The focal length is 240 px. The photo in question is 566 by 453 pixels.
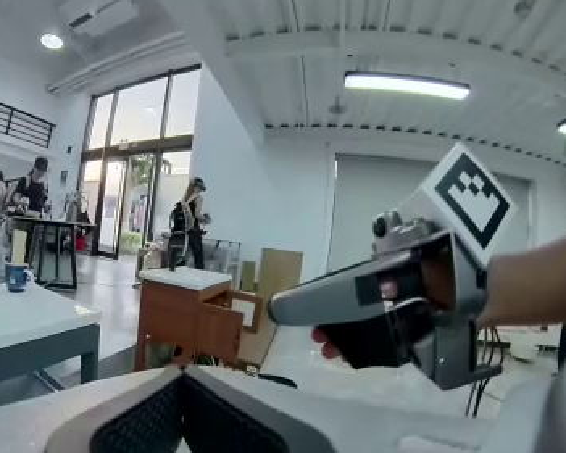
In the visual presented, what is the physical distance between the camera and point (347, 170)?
384.7cm

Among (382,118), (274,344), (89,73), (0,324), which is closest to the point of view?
(0,324)

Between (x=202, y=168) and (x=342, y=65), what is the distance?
2.593 meters

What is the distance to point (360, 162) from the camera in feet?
12.644

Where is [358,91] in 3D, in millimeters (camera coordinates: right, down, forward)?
(954, -1550, 2830)

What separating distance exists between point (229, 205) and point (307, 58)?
2.321m

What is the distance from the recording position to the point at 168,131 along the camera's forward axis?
444.4cm

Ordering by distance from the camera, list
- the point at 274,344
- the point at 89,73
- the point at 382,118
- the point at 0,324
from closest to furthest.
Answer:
the point at 0,324, the point at 274,344, the point at 382,118, the point at 89,73

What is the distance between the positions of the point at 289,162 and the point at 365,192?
3.949 feet

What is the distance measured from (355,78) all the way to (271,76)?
0.970 metres

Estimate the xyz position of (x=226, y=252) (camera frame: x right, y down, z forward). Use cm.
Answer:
(-78.0, 36.4, 338.9)

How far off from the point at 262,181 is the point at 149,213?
2321 millimetres

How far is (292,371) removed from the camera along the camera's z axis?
1.891m

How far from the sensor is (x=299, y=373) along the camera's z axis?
1.884 metres

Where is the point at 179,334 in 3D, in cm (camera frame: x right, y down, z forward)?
(-53.6, 60.4, 117.5)

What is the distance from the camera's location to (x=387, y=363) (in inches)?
7.72

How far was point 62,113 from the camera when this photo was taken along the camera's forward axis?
455.5cm

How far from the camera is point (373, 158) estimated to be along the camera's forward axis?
384.5 cm

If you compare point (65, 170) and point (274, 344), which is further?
point (65, 170)

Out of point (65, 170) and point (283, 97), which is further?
point (65, 170)

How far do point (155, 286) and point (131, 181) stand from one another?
4.233 metres

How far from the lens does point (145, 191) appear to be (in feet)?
14.263

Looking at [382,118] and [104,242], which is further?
[104,242]
